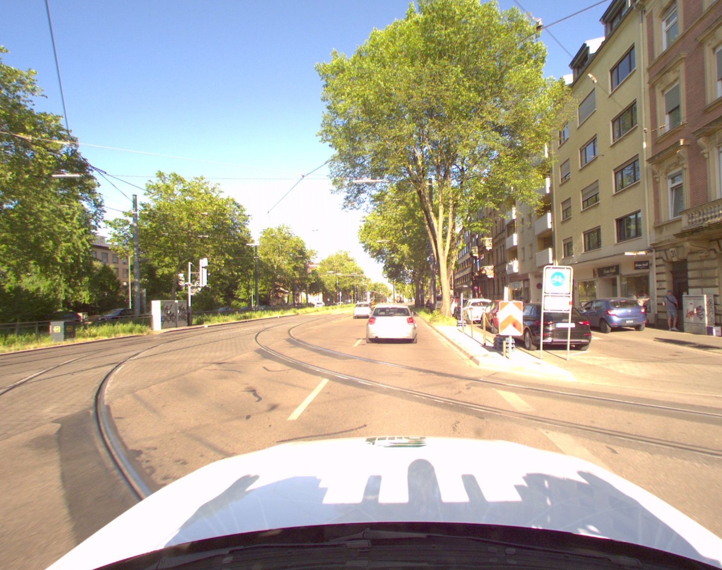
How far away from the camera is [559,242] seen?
2759cm

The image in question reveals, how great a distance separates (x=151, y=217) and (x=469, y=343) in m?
38.5

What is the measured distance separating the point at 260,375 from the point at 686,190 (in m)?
17.8

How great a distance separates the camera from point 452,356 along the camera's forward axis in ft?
29.7

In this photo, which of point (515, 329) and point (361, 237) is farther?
point (361, 237)

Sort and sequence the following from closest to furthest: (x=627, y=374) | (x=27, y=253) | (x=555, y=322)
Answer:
(x=627, y=374) → (x=555, y=322) → (x=27, y=253)

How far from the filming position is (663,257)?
51.9 feet

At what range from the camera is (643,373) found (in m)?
6.85

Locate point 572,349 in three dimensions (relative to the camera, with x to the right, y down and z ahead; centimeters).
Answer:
(627, 189, 1054)

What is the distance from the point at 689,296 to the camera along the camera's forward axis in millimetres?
13826

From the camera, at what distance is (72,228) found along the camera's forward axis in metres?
47.6

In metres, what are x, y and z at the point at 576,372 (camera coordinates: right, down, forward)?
(4.20, 1.68, 6.88)

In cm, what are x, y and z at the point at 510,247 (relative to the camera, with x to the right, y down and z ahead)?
(1667, -404, 4032)

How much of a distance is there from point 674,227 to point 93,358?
21.9 meters

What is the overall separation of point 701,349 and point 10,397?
1628 cm

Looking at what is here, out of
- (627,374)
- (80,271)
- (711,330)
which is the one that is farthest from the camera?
(80,271)

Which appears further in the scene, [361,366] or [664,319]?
[664,319]

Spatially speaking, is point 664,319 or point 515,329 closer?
point 515,329

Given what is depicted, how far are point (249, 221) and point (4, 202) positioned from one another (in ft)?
99.4

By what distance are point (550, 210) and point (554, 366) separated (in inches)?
1153

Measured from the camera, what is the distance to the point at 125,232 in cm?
4074

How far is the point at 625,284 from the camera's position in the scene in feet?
61.9

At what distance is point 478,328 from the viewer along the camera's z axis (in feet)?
58.9
